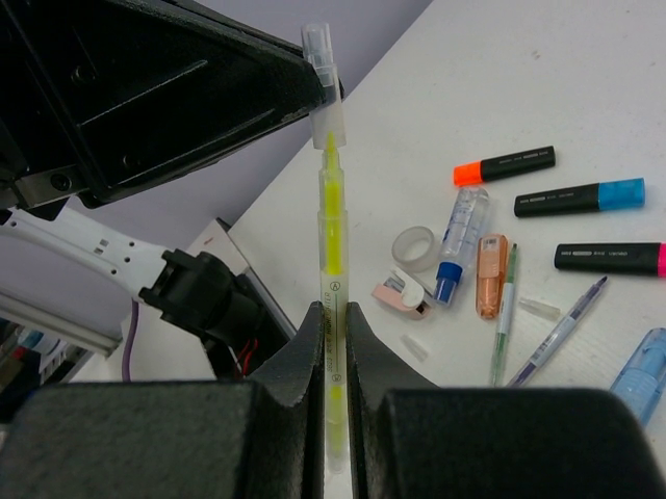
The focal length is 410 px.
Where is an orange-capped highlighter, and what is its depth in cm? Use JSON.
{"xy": [516, 163], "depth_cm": 42.6}
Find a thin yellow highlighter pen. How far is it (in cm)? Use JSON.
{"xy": [327, 122], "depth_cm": 12.0}
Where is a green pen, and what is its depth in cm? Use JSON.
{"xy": [510, 288], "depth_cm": 36.5}
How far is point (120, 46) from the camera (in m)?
0.12
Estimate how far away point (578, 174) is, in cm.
39.4
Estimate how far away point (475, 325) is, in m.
0.38
